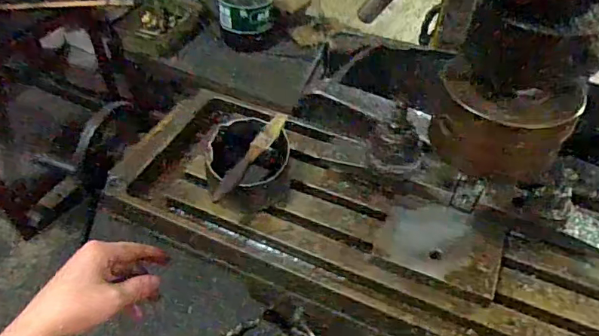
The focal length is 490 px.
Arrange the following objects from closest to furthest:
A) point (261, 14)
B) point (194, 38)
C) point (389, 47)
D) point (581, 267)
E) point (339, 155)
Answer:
point (581, 267), point (339, 155), point (389, 47), point (261, 14), point (194, 38)

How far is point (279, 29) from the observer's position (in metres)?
1.583

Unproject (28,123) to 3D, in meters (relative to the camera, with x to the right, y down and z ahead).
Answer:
(-0.914, -0.147, 1.613)

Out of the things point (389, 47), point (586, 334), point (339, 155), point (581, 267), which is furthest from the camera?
point (389, 47)

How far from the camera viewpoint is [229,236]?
55.8 cm

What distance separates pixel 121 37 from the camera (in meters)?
1.635

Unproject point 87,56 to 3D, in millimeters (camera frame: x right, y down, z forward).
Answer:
(-770, -404, 1756)

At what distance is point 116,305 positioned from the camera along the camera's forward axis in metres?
0.411

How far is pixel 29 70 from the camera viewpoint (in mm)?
1561

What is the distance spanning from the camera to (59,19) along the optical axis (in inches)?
61.46

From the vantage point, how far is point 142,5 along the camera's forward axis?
5.406 ft

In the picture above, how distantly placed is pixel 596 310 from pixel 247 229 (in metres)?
0.377

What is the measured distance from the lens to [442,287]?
0.504 m

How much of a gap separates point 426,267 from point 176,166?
1.132ft

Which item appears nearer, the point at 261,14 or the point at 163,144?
the point at 163,144

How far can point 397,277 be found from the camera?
517mm

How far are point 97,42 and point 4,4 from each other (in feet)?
1.074

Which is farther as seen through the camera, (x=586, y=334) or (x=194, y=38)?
(x=194, y=38)

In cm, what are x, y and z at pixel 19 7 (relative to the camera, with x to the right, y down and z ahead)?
(-81.7, -46.6, 141.1)

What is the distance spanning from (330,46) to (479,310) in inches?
21.05

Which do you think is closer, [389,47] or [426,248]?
[426,248]

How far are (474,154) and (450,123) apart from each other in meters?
0.044

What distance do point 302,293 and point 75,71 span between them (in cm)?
150.4
